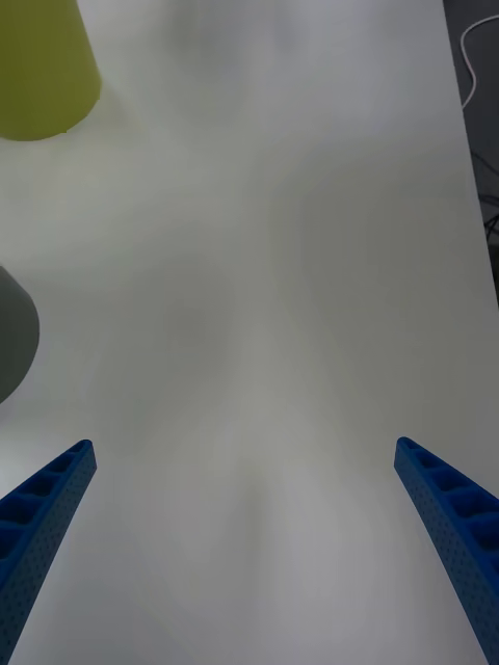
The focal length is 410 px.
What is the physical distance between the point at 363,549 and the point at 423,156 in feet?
1.315

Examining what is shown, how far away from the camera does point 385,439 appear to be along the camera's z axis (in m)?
0.344

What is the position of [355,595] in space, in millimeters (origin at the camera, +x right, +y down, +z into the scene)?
(81, 197, 305)

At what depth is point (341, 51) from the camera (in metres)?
0.509

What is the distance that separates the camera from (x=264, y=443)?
347 mm

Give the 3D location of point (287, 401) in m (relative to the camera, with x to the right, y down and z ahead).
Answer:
(0.035, 0.059, 0.358)

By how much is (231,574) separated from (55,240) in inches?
14.28

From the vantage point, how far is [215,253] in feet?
1.361

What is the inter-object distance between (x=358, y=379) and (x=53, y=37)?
17.69 inches

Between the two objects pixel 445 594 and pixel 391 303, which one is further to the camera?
pixel 391 303

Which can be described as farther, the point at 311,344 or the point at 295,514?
the point at 311,344

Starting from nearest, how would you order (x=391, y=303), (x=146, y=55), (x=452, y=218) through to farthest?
(x=391, y=303)
(x=452, y=218)
(x=146, y=55)

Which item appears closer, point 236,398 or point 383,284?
point 236,398

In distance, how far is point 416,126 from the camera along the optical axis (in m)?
0.462

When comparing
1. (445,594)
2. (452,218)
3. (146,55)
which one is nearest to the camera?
(445,594)

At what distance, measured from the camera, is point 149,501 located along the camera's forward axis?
1.099ft

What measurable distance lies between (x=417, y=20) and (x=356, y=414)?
521 millimetres

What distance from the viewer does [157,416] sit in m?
0.359

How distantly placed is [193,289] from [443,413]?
0.253m

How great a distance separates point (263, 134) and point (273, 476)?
1.216ft

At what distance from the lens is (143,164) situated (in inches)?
18.13

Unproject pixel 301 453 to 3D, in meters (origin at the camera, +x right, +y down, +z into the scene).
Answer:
(0.045, 0.100, 0.343)

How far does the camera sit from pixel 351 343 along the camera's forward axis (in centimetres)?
37.4
